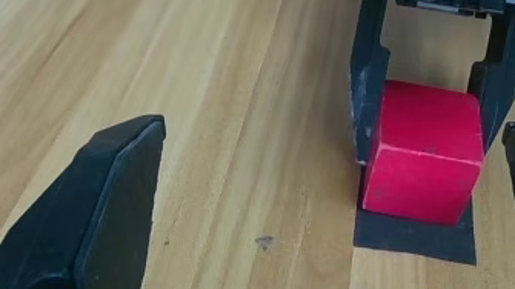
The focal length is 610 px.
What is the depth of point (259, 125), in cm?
30.1
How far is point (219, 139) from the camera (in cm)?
29.3
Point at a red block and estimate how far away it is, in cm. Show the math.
Location: (426, 149)
Edges: (413, 218), (439, 90)
Size in the image = √((439 − 413)² + (218 − 90)²) = 131 px
True size ≈ 5.6 cm
Distance from the camera = focal length × true size ÷ size in the image = 610 × 5.6 ÷ 131 = 26.1 cm
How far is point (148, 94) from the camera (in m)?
0.312
